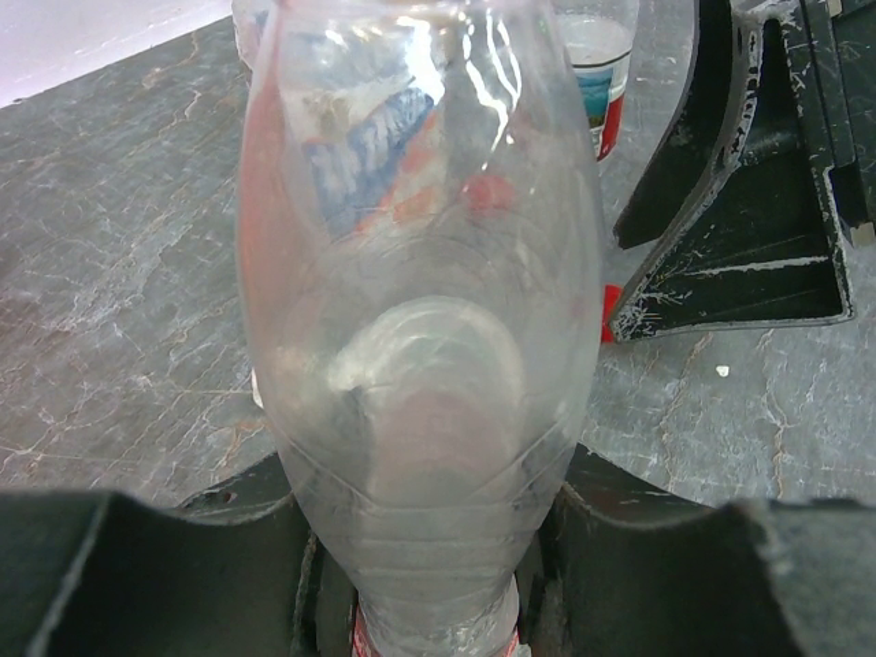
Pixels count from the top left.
L/R offset from the jaws to the bottle @ (x=597, y=28): Right 8.2 cm.
the bottle @ (x=597, y=28) offset from fingertips along pointing direction: 21.7 cm.
